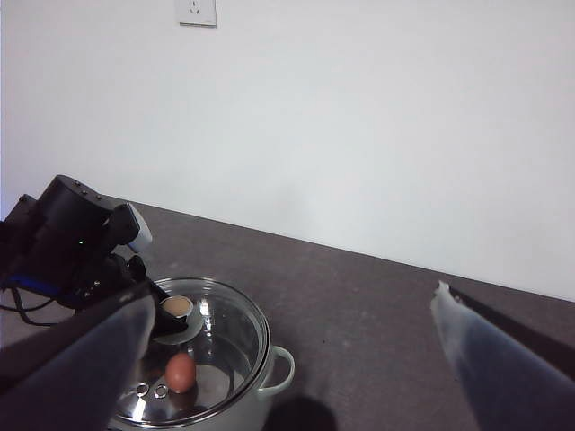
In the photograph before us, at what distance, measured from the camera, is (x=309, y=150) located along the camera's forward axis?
866 millimetres

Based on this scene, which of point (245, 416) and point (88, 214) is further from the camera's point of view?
point (245, 416)

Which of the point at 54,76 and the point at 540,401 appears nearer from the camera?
the point at 540,401

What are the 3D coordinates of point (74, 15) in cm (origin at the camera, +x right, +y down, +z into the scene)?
(-48.1, -43.4, 88.7)

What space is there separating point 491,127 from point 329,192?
34.1cm

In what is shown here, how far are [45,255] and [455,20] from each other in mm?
681

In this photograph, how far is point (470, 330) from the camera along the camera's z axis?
0.354 ft

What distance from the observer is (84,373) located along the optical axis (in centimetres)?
9.1

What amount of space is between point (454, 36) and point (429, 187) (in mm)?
280

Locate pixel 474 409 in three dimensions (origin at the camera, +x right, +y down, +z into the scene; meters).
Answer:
(0.047, 0.051, 0.107)

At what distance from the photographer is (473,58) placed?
69.1 centimetres

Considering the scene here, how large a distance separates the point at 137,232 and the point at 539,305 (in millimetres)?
786

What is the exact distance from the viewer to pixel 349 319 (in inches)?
30.20

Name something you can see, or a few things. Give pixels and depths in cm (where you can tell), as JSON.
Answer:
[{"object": "pot", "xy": [270, 387]}, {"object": "reddish-brown egg", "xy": [181, 370], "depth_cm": 52.8}, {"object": "glass lid", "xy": [229, 333]}]

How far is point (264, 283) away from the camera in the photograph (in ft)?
2.760

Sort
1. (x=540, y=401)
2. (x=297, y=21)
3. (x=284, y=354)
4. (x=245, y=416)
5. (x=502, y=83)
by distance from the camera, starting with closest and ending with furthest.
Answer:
1. (x=540, y=401)
2. (x=245, y=416)
3. (x=284, y=354)
4. (x=502, y=83)
5. (x=297, y=21)

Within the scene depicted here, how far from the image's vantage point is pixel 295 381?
65.0 centimetres

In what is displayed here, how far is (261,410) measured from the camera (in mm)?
523
